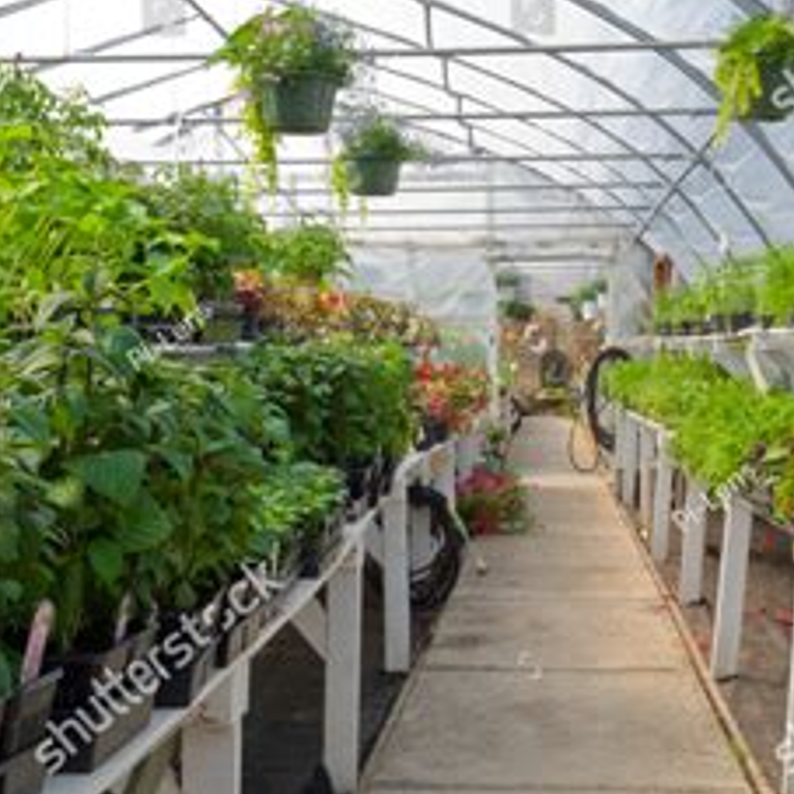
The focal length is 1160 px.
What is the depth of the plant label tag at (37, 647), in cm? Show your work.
Opposite edges: (47, 600), (26, 682)
Real span ≈ 9.3 cm
Span in the image = √((47 - 26)² + (682 - 600)²) = 85 px
Depth = focal length × real span / span in the image = 1160 × 9.3 / 85 = 126.9 cm
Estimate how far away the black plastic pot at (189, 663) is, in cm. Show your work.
Opposite edges: (193, 613), (179, 707)
Real span ≈ 14.5 cm
Span in the image = √((193 - 179)² + (707 - 613)²) = 95 px
Depth = focal length × real span / span in the image = 1160 × 14.5 / 95 = 177.1 cm
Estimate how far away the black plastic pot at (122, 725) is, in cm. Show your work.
Opposite edges: (146, 631), (61, 773)
Real span ≈ 20.6 cm
Span in the image = √((146 - 61)² + (773 - 631)²) = 165 px
Depth = focal length × real span / span in the image = 1160 × 20.6 / 165 = 144.8 cm
